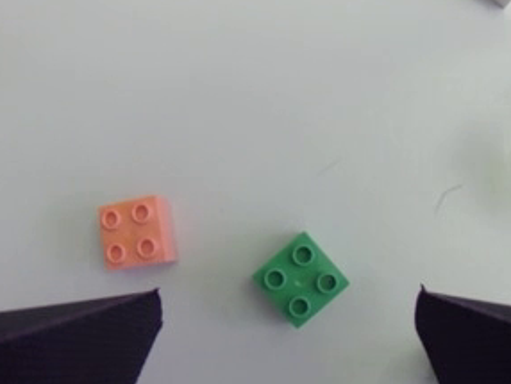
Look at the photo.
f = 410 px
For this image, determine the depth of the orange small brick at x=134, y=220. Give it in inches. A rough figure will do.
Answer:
Maybe 7 in.
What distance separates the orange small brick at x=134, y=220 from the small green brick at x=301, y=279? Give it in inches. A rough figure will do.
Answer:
It comes to 3 in.
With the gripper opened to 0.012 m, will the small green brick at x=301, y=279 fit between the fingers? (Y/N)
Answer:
N.
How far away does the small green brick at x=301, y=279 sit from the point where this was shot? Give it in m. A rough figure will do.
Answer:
Around 0.17 m.
